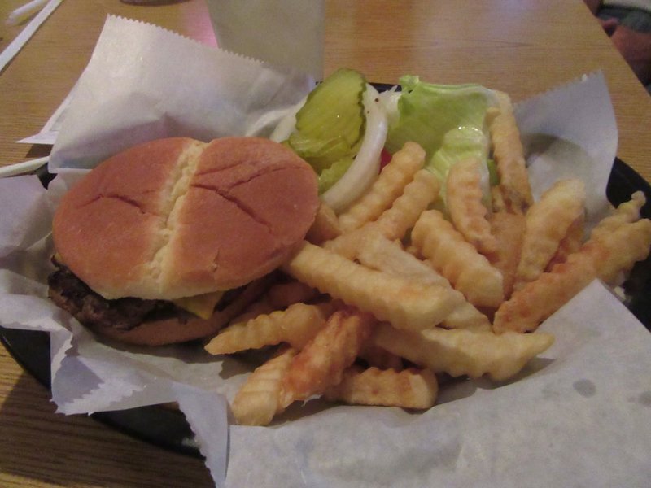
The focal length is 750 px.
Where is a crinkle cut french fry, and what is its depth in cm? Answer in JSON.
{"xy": [372, 288], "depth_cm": 27.3}
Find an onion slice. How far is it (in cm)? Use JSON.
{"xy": [363, 157], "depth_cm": 36.6}
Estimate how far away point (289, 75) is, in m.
0.413
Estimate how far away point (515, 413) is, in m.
0.257
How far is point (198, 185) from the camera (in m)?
0.325
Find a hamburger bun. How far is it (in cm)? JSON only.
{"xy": [186, 218], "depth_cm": 31.4}
